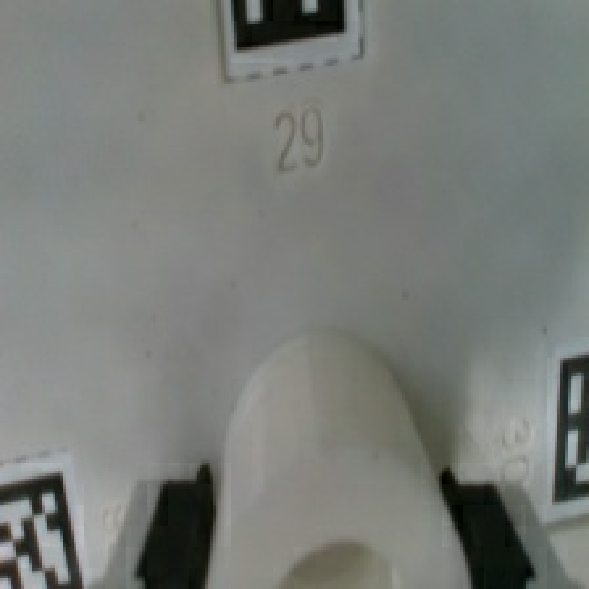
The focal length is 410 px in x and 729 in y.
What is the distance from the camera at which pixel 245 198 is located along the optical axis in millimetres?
82

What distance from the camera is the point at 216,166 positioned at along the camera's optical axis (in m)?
0.081

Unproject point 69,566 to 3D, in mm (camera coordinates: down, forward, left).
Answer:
(35, 93, 51)

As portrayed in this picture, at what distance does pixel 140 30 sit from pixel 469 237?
69 mm

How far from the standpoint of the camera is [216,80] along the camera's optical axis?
3.08 inches

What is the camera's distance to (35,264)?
81 millimetres

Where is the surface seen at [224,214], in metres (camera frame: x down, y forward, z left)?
(-0.008, 0.083, 0.015)

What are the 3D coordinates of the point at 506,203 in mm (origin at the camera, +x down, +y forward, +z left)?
(-10, 88, -44)

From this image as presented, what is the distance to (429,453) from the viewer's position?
0.095 metres

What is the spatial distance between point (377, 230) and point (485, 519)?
3.7 cm

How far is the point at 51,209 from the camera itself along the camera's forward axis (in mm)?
79

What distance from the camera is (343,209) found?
0.277 ft

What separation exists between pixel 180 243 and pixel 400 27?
4.9cm

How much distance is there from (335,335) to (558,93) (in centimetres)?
5.3

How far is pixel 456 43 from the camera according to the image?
0.267 feet

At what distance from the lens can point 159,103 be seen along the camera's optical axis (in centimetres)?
7.8

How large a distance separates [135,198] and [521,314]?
82 millimetres

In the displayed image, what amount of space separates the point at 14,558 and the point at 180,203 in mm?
59
